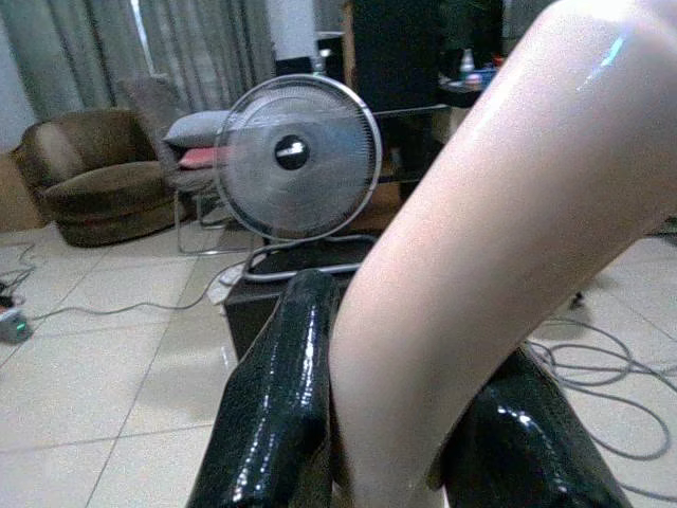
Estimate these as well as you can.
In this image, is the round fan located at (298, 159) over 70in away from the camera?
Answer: No
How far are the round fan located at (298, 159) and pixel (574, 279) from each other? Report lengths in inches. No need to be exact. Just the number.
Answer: 40
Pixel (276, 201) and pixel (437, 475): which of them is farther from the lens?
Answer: pixel (276, 201)
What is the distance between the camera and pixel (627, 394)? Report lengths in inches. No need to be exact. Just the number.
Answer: 40
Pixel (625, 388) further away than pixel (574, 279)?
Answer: Yes
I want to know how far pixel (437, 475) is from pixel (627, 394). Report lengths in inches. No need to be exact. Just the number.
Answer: 48
